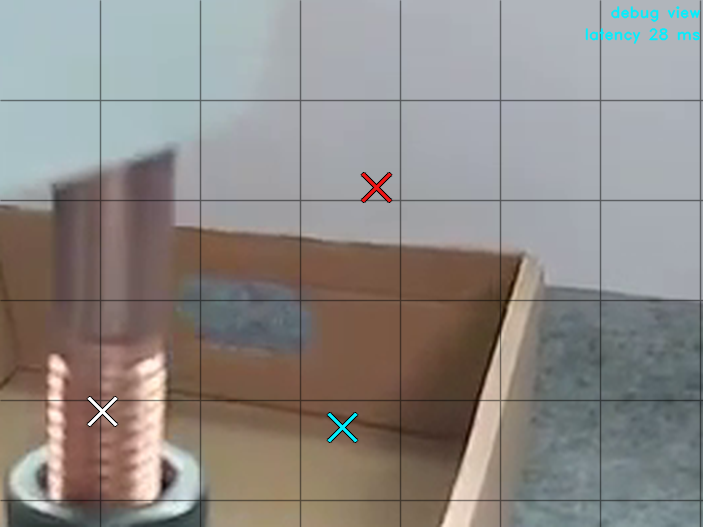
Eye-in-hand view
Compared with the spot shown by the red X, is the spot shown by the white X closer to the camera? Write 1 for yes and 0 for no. 1
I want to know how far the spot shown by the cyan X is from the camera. 42.0 centimetres
